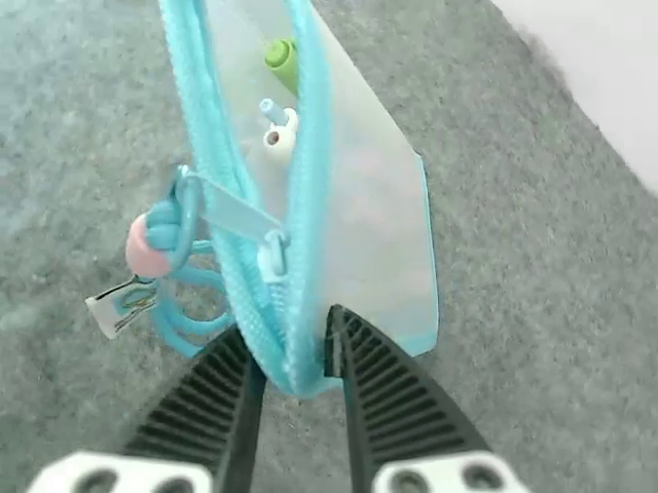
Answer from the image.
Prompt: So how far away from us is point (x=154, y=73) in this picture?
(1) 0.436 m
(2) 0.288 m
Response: 2

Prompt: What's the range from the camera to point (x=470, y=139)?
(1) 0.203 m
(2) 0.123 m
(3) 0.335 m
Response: 3

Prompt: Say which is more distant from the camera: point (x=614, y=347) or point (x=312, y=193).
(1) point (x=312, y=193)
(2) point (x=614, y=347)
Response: 2

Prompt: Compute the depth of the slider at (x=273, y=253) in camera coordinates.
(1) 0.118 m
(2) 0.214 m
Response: 1

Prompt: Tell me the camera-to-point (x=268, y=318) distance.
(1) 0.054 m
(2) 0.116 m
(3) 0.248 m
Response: 2

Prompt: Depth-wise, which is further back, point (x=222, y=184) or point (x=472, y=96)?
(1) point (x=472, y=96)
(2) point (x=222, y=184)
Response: 1

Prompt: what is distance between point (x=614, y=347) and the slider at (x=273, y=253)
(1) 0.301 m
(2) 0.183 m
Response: 1

